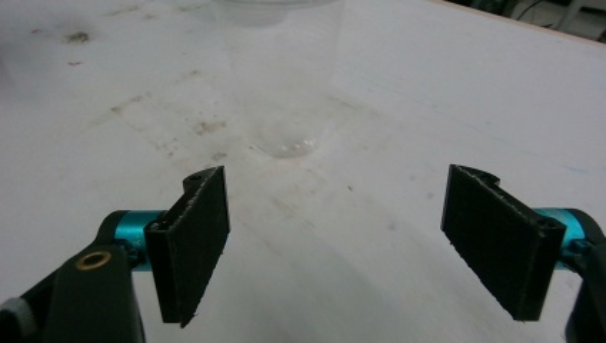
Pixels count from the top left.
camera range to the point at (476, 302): 5.2 in
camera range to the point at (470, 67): 10.5 in
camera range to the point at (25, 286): 5.3 in
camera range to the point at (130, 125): 8.4 in
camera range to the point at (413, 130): 8.3 in
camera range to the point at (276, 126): 8.4 in
